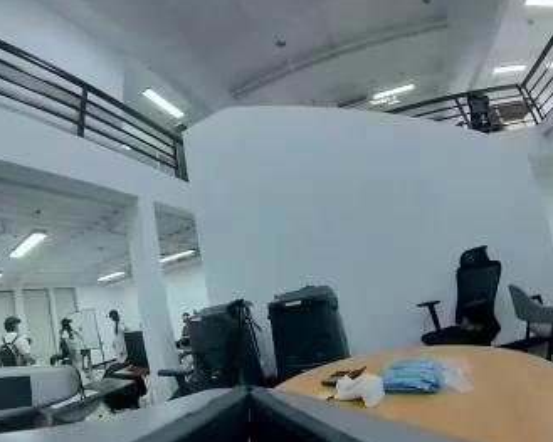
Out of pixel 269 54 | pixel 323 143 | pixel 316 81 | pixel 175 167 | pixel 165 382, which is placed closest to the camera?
pixel 165 382

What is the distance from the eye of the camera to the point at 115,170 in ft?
7.300

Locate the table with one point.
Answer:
[486, 409]

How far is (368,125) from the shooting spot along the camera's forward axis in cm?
267.1

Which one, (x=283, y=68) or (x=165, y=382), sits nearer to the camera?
(x=165, y=382)

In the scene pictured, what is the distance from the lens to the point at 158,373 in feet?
4.341

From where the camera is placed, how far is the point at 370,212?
2491mm

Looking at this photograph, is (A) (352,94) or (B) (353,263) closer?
(B) (353,263)

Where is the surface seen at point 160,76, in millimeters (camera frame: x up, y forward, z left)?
(2381, 3675, 1804)

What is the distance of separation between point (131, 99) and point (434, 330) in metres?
6.573

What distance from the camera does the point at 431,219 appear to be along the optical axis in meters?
2.299

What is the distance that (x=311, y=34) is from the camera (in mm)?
4951

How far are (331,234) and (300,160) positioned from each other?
0.899 metres

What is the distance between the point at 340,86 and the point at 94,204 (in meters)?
6.429

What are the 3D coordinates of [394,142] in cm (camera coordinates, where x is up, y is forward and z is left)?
(84.3, 255.1, -122.2)

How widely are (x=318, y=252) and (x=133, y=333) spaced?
2.377 meters

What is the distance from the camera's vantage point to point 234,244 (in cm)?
289.0

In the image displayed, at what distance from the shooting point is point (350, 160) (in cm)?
265.9
